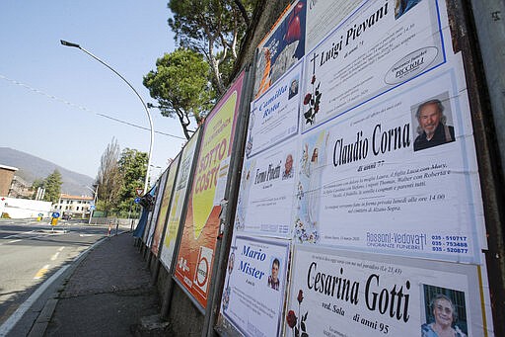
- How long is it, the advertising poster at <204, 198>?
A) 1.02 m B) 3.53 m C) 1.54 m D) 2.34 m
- C
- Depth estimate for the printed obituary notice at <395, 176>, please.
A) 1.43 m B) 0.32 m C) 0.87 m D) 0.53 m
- C
